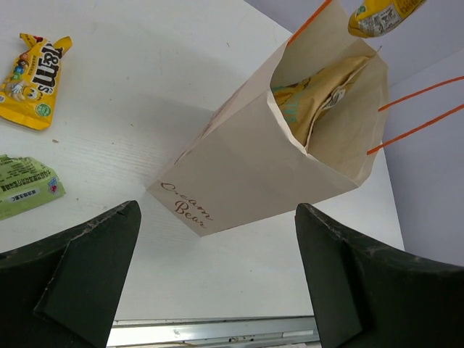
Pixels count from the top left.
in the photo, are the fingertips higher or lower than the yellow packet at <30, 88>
lower
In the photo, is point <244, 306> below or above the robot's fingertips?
below
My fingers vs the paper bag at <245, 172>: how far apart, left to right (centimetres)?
right by 2.2 cm
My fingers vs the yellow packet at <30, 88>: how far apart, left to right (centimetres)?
left by 23.6 cm
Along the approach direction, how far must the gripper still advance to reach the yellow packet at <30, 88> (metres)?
0.217 m
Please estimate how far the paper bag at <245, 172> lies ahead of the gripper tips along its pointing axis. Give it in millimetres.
93 mm
